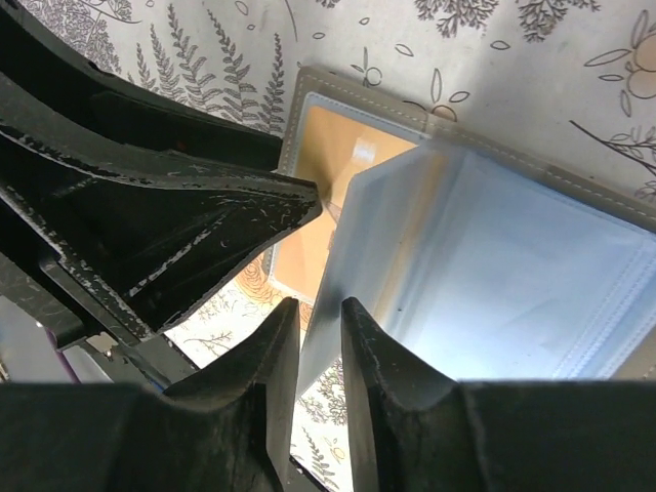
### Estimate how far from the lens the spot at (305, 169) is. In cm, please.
19.4

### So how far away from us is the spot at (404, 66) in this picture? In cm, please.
15.8

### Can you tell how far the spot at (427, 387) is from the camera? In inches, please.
2.8

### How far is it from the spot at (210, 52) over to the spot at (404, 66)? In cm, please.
10.4

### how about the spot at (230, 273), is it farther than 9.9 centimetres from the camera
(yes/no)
yes

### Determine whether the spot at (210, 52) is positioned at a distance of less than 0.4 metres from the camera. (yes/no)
yes

